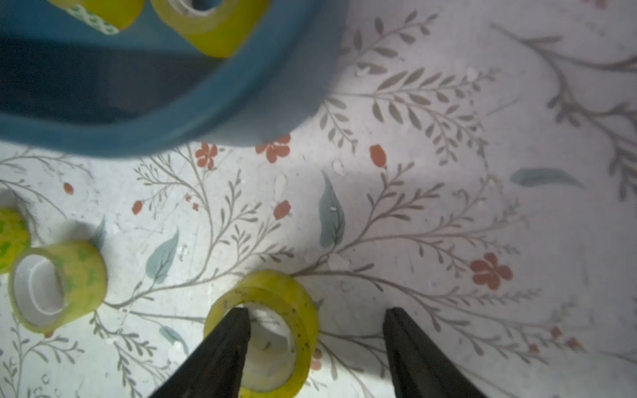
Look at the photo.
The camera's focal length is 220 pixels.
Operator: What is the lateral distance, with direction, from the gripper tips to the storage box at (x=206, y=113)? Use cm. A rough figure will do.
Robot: From here, 2 centimeters left.
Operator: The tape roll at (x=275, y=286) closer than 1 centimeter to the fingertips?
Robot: Nope.
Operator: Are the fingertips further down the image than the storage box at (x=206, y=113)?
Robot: Yep.
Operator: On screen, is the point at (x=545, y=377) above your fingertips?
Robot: Nope.
